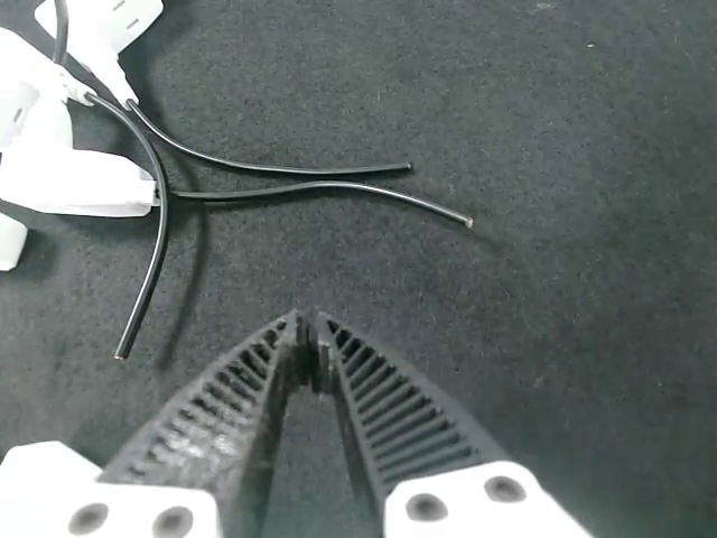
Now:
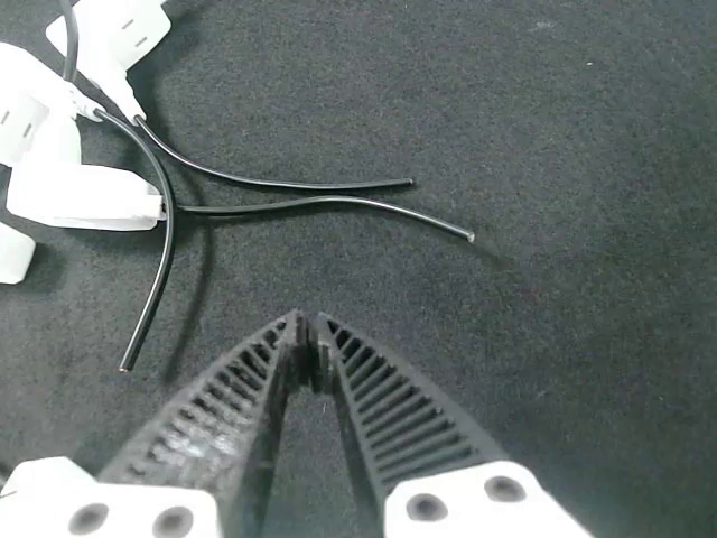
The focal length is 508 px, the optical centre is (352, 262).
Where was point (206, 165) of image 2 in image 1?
[200, 150]
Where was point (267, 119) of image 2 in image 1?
[262, 102]
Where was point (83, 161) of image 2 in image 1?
[74, 146]
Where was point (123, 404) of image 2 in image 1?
[119, 391]
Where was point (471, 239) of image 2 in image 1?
[469, 224]
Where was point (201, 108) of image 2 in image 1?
[194, 91]
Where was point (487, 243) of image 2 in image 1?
[486, 229]
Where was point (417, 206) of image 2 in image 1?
[415, 192]
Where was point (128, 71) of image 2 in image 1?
[119, 54]
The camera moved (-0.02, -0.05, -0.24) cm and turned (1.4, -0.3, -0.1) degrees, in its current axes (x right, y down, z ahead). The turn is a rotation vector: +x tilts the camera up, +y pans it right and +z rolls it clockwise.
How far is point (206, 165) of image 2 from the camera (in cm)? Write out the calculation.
Match in image 1: (200, 150)
Lens distortion: small
Corrected for the turn = (200, 150) rotated by (-1.4, 0.3, 0.1) degrees = (204, 163)
Shift in x = 204 - 206 = -2 px, too small to triangulate
Estimated depth: about 22.5 cm
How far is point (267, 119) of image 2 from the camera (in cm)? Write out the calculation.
Match in image 1: (262, 102)
Lens distortion: small
Corrected for the turn = (262, 102) rotated by (-1.4, 0.3, 0.1) degrees = (266, 116)
Shift in y = 116 - 119 = -3 px, too small to triangulate
Estimated depth: about 22.7 cm
